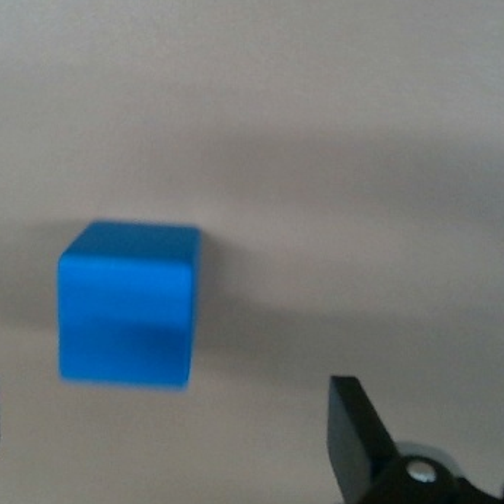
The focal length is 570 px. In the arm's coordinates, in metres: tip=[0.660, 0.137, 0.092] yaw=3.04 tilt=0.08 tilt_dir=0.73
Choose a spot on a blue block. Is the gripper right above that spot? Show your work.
Blue block: at (126, 276)
Going straight down, the gripper lands at: (181, 328)
Error right in the picture ~ -0.019 m
Error up in the picture ~ 0.020 m
Picture right, in the arm's axes = (cos(yaw), sin(yaw)) = (cos(3.04), sin(3.04)) = (-0.995, 0.101)
Picture up, in the arm's axes = (-sin(yaw), cos(yaw)) = (-0.101, -0.995)
Move = error right * picture right + error up * picture up = -0.019 * (-0.995, 0.101) + 0.020 * (-0.101, -0.995) = (0.017, -0.022) m
Goal = tip + move = (0.660, 0.137) + (0.017, -0.022) = (0.677, 0.115) m
Distance to move = sqrt(0.017**2 + (-0.022)**2) = 0.028 m
Lined up (within 0.02 m)? 0.028 >= 0.02, so no
